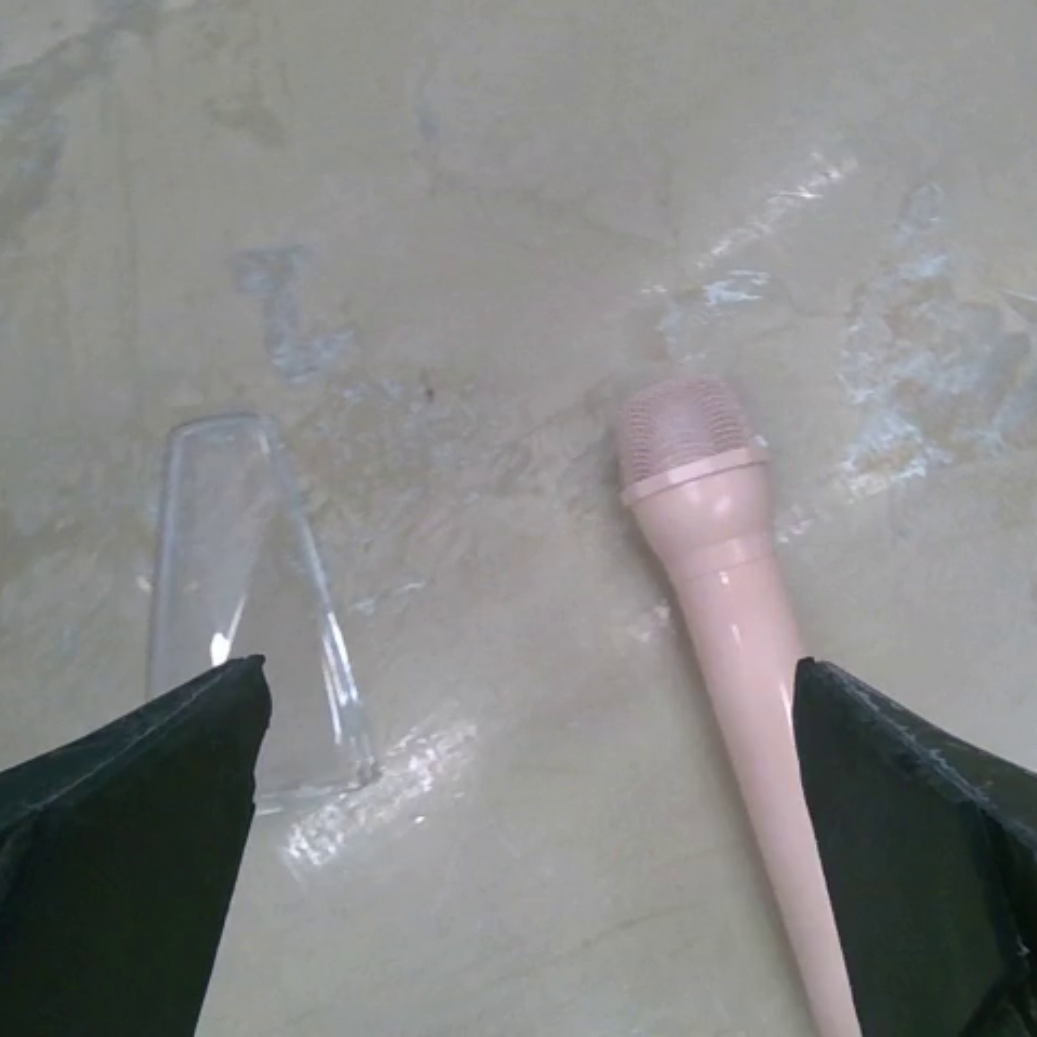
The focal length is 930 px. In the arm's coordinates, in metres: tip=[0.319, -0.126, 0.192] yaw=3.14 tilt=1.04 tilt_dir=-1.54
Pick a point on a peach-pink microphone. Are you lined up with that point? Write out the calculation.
Peach-pink microphone: at (694, 463)
Spot straight below the gripper: (579, 695)
Error right in the picture ≈ 0.037 m
Error up in the picture ≈ 0.069 m
Picture right, in the arm's axes = (cos(yaw), sin(yaw)) = (cos(3.14), sin(3.14)) = (-1.000, 0.002)
Picture up, in the arm's axes = (-sin(yaw), cos(yaw)) = (-0.002, -1.000)
Move = error right × picture right + error up × picture up = 0.037 × (-1.000, 0.002) + 0.069 × (-0.002, -1.000) = (-0.037, -0.069) m
Target = tip + move = (0.319, -0.126) + (-0.037, -0.069) = (0.282, -0.195) m
Distance to move = √((-0.037)² + (-0.069)²) = 0.078 m
Lined up (within 0.02 m)? 0.078 ≥ 0.02, so no
